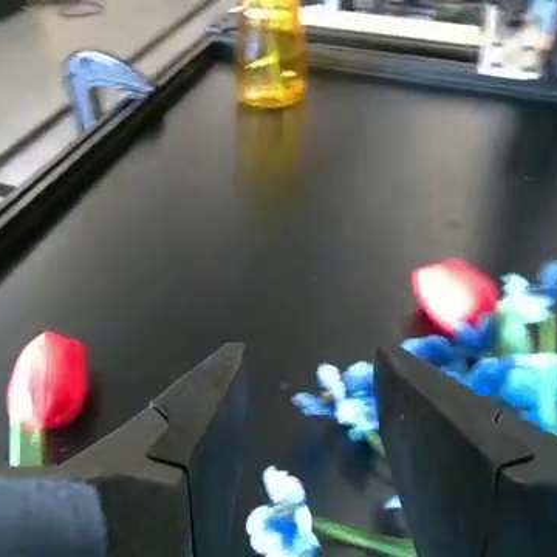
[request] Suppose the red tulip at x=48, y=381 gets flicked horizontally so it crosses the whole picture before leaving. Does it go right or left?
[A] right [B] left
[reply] A
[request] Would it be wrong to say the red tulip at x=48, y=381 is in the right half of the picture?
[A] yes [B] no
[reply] A
